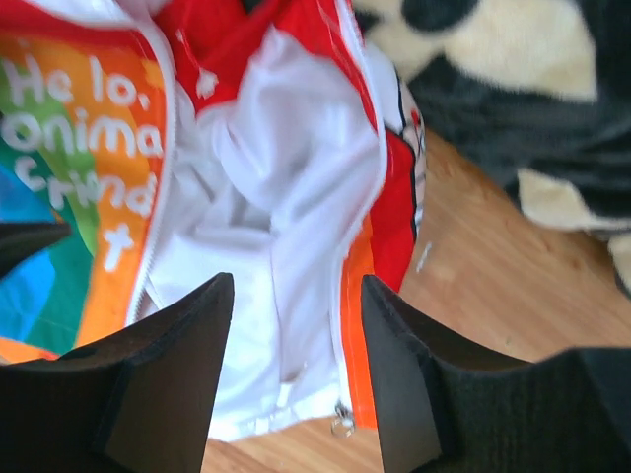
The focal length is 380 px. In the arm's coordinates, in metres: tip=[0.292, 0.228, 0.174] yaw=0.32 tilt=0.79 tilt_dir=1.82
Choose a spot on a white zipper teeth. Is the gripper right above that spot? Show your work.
White zipper teeth: at (342, 367)
Where the gripper would land: (290, 256)
Error right in the picture ≈ 0.043 m
Error up in the picture ≈ -0.097 m
Picture right, in the arm's axes = (cos(yaw), sin(yaw)) = (cos(0.32), sin(0.32)) = (0.949, 0.315)
Picture up, in the arm's axes = (-sin(yaw), cos(yaw)) = (-0.315, 0.949)
Move = error right × picture right + error up × picture up = 0.043 × (0.949, 0.315) + (-0.097) × (-0.315, 0.949) = (0.071, -0.079) m
New position = tip + move = (0.292, 0.228) + (0.071, -0.079) = (0.363, 0.149) m
Length of the move = √(0.071² + (-0.079)²) = 0.106 m
Lined up (within 0.02 m)? 0.106 ≥ 0.02, so no
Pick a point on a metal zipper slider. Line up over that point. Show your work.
Metal zipper slider: at (342, 426)
Where the gripper would land: (290, 256)
Error right in the picture ≈ 0.046 m
Error up in the picture ≈ -0.159 m
Picture right, in the arm's axes = (cos(yaw), sin(yaw)) = (cos(0.32), sin(0.32)) = (0.949, 0.315)
Picture up, in the arm's axes = (-sin(yaw), cos(yaw)) = (-0.315, 0.949)
Move = error right × picture right + error up × picture up = 0.046 × (0.949, 0.315) + (-0.159) × (-0.315, 0.949) = (0.094, -0.136) m
New position = tip + move = (0.292, 0.228) + (0.094, -0.136) = (0.386, 0.092) m
Length of the move = √(0.094² + (-0.136)²) = 0.165 m
Lined up already (within 0.02 m)? 0.165 ≥ 0.02, so no
